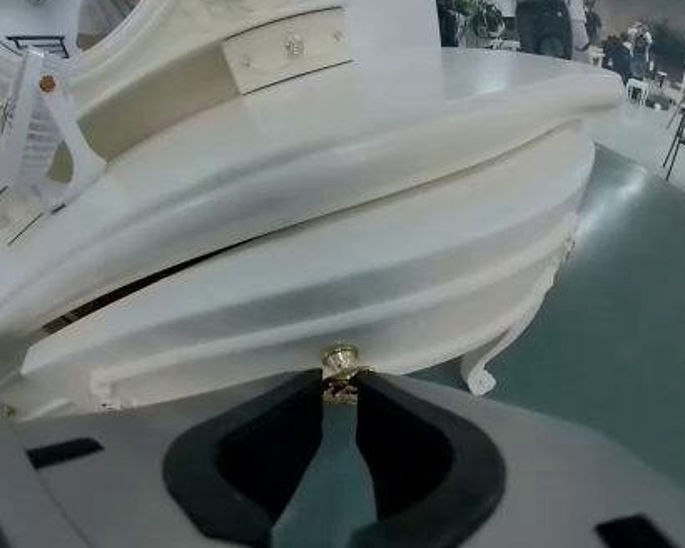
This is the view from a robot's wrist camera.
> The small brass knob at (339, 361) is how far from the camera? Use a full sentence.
The small brass knob at (339, 361) sits 11.8 centimeters from the camera.
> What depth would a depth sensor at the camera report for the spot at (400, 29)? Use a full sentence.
Looking through the camera, the spot at (400, 29) is about 37.3 centimeters away.
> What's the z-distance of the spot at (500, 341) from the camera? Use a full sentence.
The spot at (500, 341) lies at roughly 39.0 centimeters from the camera.
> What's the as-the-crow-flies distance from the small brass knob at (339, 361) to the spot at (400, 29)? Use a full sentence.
The small brass knob at (339, 361) and the spot at (400, 29) are 60.3 centimeters apart.
